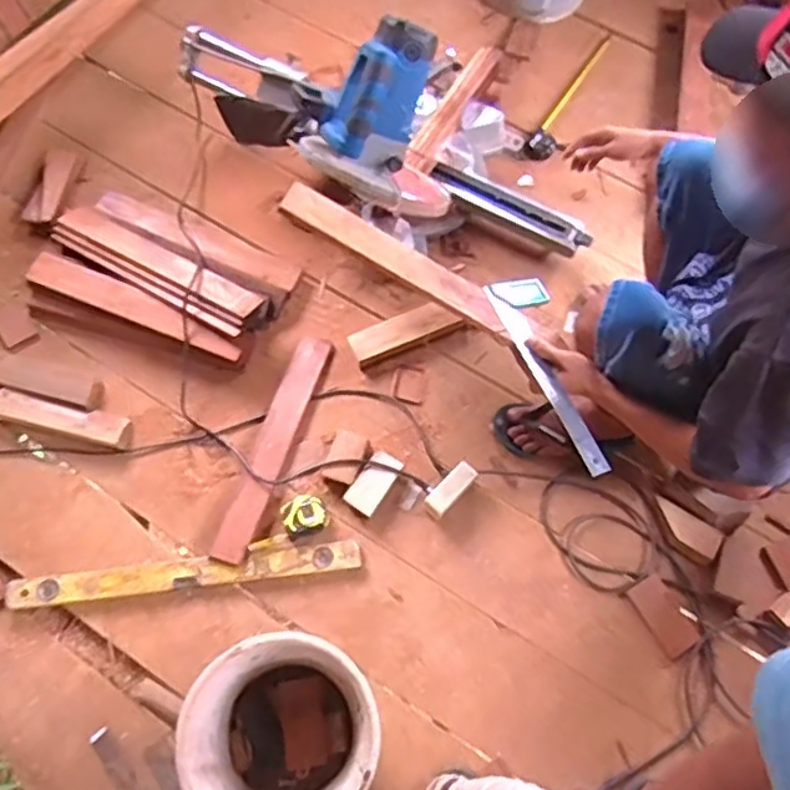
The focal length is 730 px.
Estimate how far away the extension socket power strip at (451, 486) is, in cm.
134.6
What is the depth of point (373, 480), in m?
1.372
